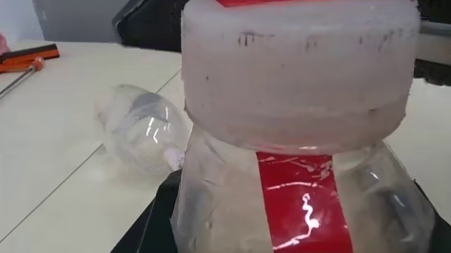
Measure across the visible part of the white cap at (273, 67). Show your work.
Actual span ≈ 3.7 cm
Edges: (182, 64), (412, 74)
Apparent span = √((412 - 182)² + (74 - 64)²) = 230 px
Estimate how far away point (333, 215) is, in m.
0.057
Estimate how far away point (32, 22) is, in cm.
79.4
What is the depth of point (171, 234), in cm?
6.6
